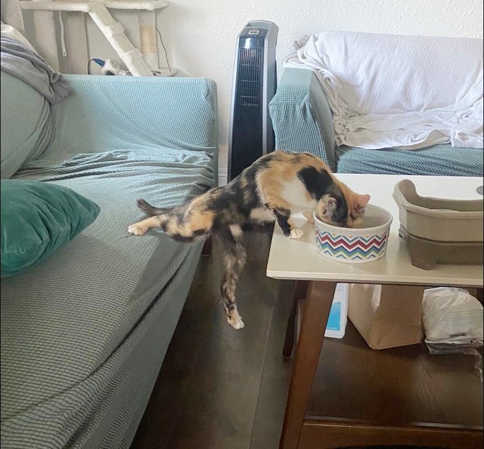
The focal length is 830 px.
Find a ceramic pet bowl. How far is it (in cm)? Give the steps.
Position in the image: (355, 238)
Edges: (317, 246), (389, 229)
Size in the image = √((389 - 317)² + (246 - 229)²) = 74 px
True size ≈ 15.3 cm
Distance from the camera = focal length · true size / size in the image = 830 · 15.3 / 74 = 171.6 cm
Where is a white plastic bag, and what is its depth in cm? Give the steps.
Position in the image: (451, 320)
Edges: (435, 288), (466, 351)
Size in the image = √((466 - 435)² + (351 - 288)²) = 70 px
True size ≈ 17.1 cm
Distance from the camera = focal length · true size / size in the image = 830 · 17.1 / 70 = 202.8 cm
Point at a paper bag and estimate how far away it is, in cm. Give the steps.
Position in the image: (386, 313)
Edges: (348, 301), (421, 325)
Size in the image = √((421 - 348)² + (325 - 301)²) = 77 px
True size ≈ 20.0 cm
Distance from the camera = focal length · true size / size in the image = 830 · 20.0 / 77 = 215.6 cm
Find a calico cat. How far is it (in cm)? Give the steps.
Position in the image: (258, 205)
Edges: (129, 233), (368, 195)
Size in the image = √((368 - 129)² + (233 - 195)²) = 242 px
True size ≈ 50.3 cm
Distance from the camera = focal length · true size / size in the image = 830 · 50.3 / 242 = 172.5 cm
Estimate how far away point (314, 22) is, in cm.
178.3
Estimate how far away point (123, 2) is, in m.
1.802
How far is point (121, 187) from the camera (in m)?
2.010
